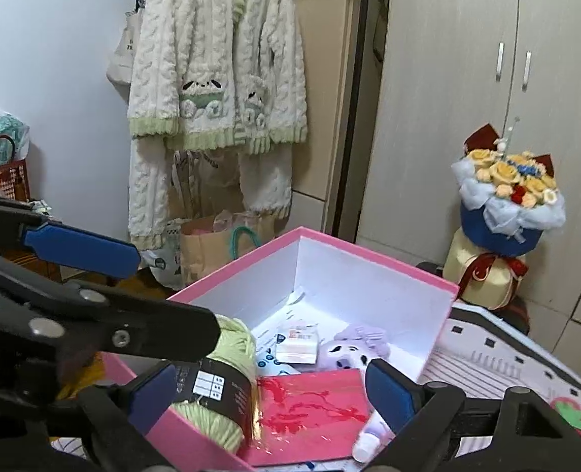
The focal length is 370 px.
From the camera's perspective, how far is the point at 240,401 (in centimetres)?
26.9

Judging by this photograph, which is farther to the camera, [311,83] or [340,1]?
[311,83]

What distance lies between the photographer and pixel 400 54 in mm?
928

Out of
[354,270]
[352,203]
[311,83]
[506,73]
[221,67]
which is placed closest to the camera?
[354,270]

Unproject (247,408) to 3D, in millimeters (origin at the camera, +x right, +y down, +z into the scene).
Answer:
(-33, 137, 278)

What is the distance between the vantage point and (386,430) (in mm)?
280

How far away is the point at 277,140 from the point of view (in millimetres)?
1140

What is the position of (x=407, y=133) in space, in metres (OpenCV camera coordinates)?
(0.324, -0.289, 0.993)

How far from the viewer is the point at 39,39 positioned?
1008 millimetres

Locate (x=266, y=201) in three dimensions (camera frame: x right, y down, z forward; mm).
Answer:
(-85, -122, 1334)

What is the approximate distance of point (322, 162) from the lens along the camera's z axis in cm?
128.4

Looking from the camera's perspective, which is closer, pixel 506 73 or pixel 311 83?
pixel 506 73

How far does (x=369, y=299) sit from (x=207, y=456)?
28.8 centimetres

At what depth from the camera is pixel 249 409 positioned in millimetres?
290

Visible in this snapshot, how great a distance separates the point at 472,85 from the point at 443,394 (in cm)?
98.5

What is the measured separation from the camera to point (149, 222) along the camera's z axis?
3.414 ft

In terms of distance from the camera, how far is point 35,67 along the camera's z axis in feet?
3.422

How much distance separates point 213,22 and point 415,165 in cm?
67.4

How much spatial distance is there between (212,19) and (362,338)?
0.890 metres

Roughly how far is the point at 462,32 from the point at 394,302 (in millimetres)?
809

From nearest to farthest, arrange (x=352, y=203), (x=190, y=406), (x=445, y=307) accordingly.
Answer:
(x=190, y=406) < (x=445, y=307) < (x=352, y=203)

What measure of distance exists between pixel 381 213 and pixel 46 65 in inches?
50.78

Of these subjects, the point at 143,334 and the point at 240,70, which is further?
the point at 240,70
